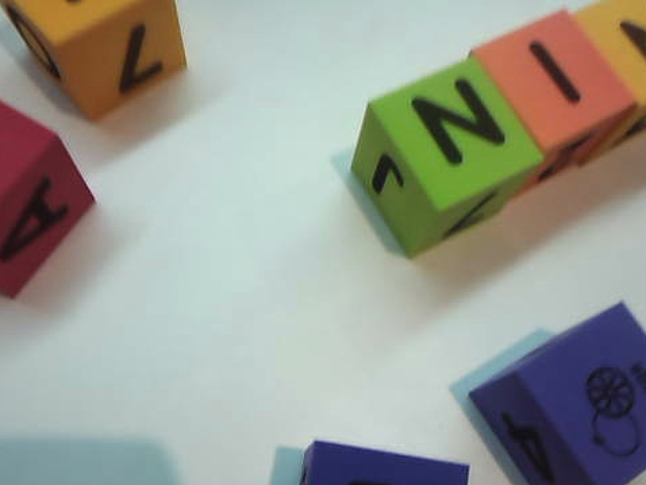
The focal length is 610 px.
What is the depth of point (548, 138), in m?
0.238
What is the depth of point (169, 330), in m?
0.243
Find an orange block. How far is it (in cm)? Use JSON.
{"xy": [561, 87], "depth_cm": 24.7}
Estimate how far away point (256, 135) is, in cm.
27.3
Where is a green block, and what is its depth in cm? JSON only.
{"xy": [445, 150], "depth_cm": 22.9}
